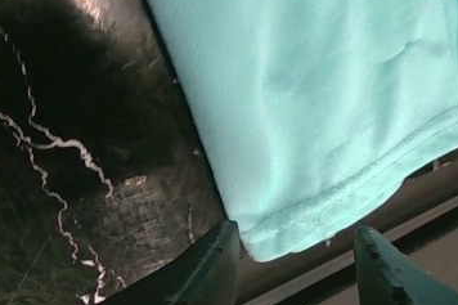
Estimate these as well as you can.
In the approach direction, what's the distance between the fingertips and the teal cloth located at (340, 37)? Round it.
Approximately 7 cm.
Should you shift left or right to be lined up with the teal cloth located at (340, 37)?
Right.
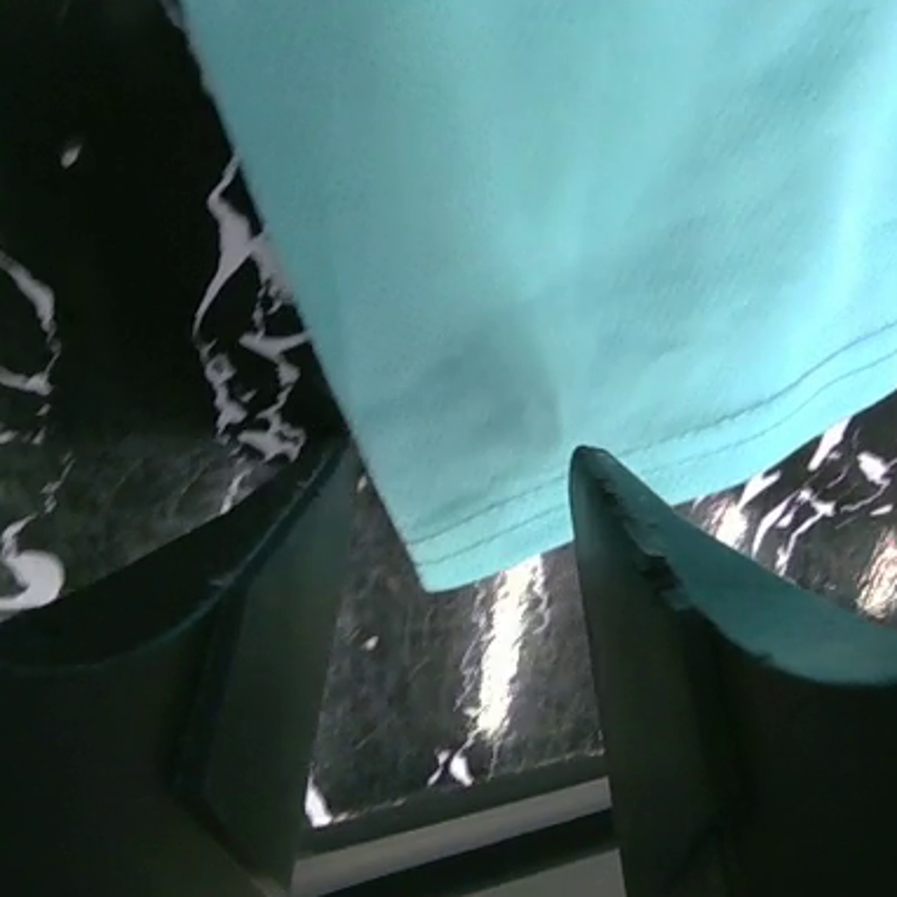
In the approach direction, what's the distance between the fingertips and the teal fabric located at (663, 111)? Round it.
Approximately 4 cm.
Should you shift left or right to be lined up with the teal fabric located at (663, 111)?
Right.
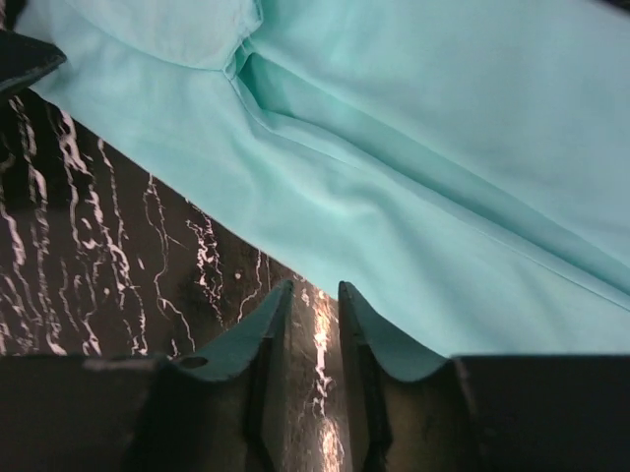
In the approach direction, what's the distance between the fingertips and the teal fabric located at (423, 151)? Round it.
Approximately 11 cm.
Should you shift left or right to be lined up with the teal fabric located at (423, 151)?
Right.
